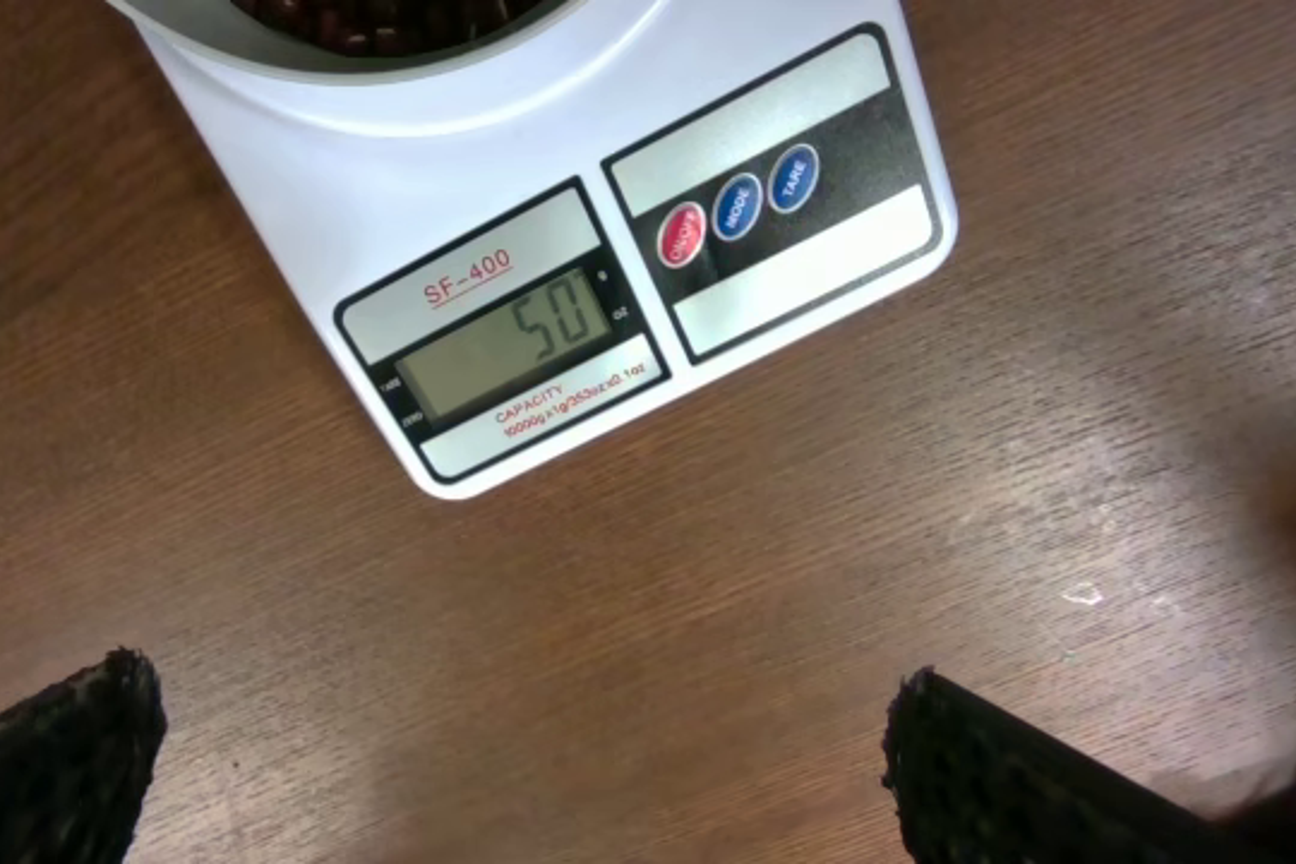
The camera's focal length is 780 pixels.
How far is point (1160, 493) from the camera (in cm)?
22.4
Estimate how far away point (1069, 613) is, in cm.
23.4
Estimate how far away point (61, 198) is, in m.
0.206
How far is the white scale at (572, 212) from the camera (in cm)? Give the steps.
Real span ≈ 16.5 cm
Opposite edges: (270, 249), (949, 249)
Span in pixels = 949 − 270 = 679 px
Distance from the camera = focal length × real span / span in pixels = 780 × 16.5 / 679 = 19.0 cm
